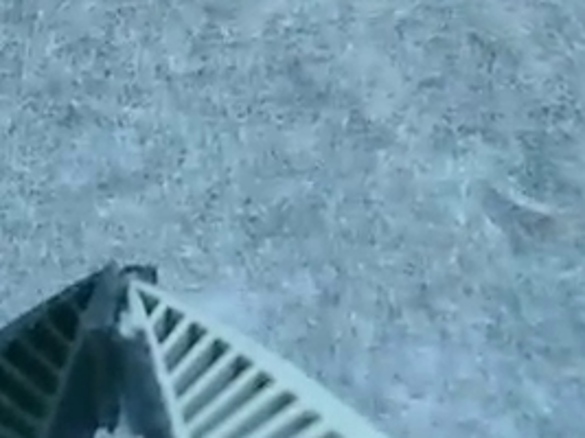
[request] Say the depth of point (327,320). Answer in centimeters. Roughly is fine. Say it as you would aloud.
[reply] Nineteen centimetres.
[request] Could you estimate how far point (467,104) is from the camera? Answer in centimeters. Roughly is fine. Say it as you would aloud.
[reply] Twenty centimetres.
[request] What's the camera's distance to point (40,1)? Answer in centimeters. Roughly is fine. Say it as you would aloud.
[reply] Twenty centimetres.
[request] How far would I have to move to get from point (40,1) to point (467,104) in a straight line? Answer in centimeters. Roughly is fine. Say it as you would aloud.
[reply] Nine centimetres.
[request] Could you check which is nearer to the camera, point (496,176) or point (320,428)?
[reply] Point (320,428).
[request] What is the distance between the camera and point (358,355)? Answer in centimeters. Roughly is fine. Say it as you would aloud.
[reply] Nineteen centimetres.
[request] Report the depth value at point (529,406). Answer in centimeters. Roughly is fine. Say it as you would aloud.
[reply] Nineteen centimetres.
